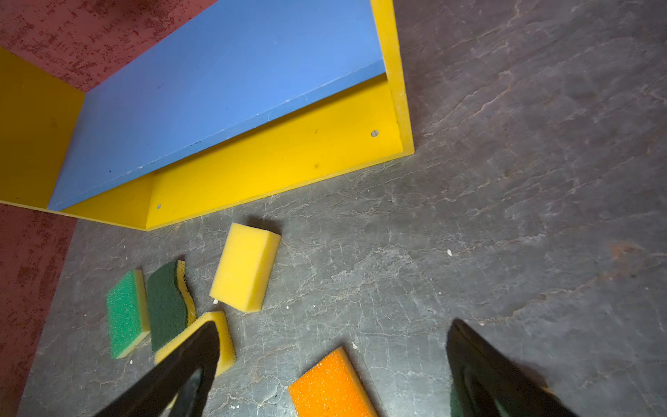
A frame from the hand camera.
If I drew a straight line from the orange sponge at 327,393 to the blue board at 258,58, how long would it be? ~319mm
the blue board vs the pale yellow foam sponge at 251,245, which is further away the pale yellow foam sponge
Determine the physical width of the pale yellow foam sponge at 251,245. ~74mm
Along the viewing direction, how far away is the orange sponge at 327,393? ~237mm
